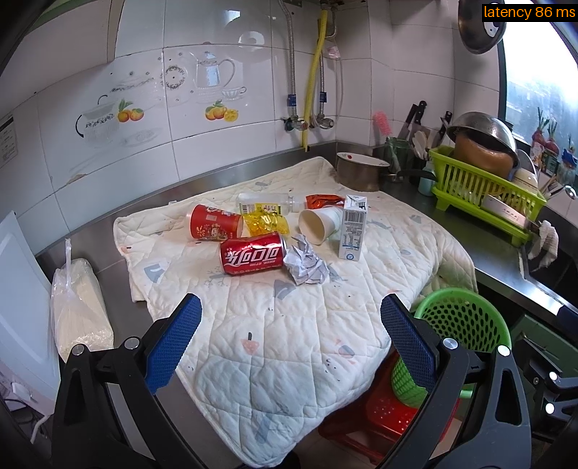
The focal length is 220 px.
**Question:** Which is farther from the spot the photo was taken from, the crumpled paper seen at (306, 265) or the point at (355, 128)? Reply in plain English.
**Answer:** Of the pair the crumpled paper seen at (306, 265) and the point at (355, 128), the one farther out is the point at (355, 128).

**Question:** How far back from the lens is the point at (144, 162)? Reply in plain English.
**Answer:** In this image, the depth of the point at (144, 162) is roughly 42.2 cm.

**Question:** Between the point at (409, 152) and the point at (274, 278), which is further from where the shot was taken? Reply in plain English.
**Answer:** Ranking the point at (274, 278) and the point at (409, 152) by depth, the farther comes out as the point at (409, 152).

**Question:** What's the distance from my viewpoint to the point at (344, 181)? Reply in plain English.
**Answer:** In this image, the depth of the point at (344, 181) is roughly 71.3 cm.

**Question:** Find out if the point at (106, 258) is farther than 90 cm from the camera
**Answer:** No

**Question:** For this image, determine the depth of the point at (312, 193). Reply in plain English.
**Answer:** The point at (312, 193) lies at roughly 68.2 cm from the camera.

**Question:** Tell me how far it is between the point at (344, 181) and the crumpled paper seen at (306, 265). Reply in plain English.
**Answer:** distance from the point at (344, 181) to the crumpled paper seen at (306, 265) is roughly 44.3 cm

